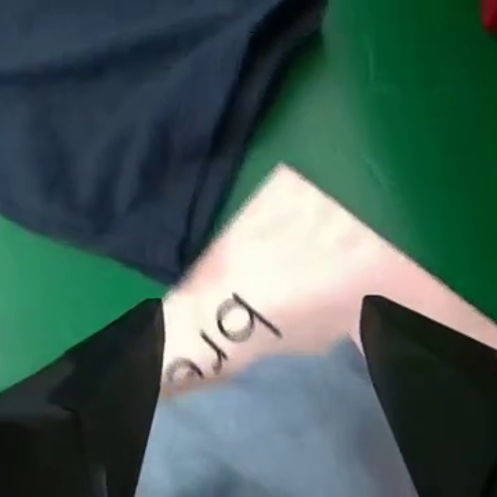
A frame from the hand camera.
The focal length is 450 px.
**How far in the gripper's pointing direction does the light blue cloth near x=274, y=428 lie beyond the fingertips?**
0.033 m

**If the end effector travels 0.28 m straight along where it's pointed, does it stop short of the white printed tote near x=257, y=262?**
no

**For alignment with the light blue cloth near x=274, y=428, is a left correction of the hand required?**
no

